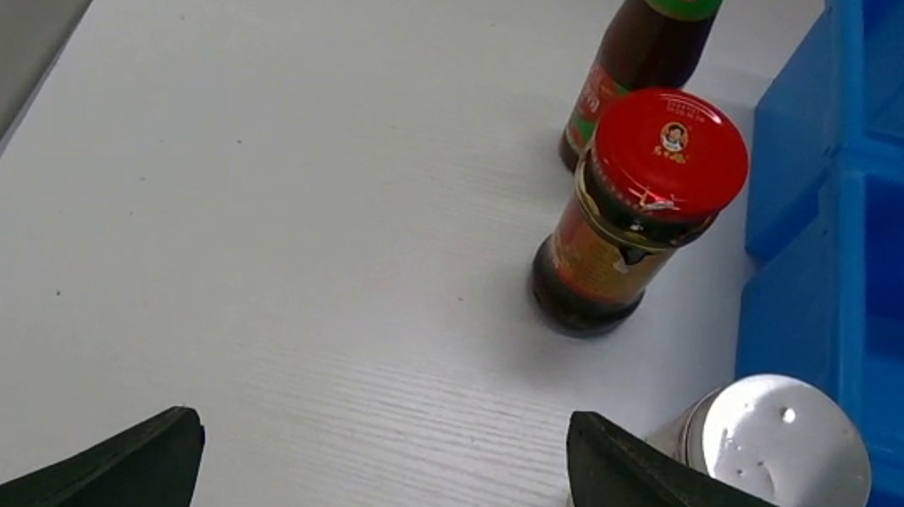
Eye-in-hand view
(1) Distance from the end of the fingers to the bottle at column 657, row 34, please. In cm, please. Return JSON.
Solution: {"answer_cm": 28.1}
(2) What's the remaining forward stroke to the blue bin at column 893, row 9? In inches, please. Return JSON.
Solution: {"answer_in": 12.6}
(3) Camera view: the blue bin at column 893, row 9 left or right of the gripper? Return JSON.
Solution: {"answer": "right"}
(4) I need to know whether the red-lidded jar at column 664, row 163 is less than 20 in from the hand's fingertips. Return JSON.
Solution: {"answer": true}
